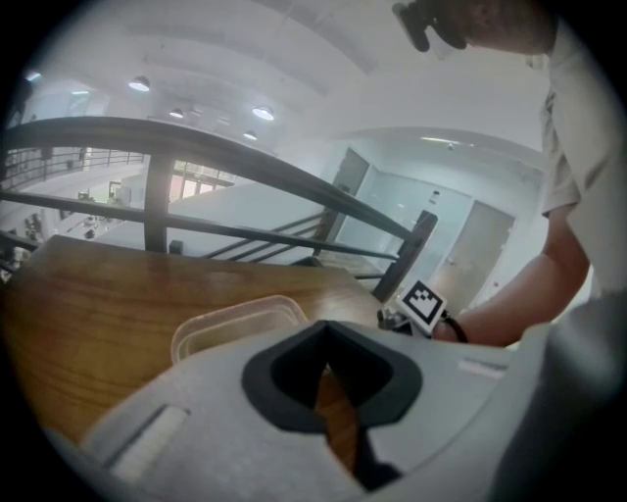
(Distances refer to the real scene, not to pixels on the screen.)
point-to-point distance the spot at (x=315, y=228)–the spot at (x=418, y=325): 2.5 m
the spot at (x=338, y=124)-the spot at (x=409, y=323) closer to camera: the spot at (x=409, y=323)
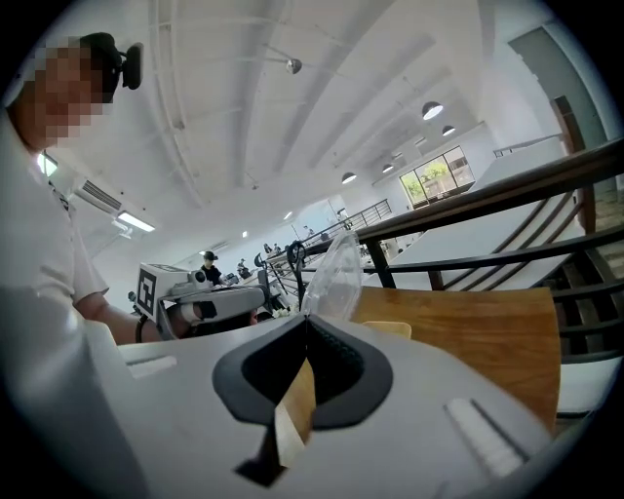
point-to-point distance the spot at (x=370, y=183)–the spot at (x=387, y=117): 3.6 m
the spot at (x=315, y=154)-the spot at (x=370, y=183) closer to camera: the spot at (x=315, y=154)
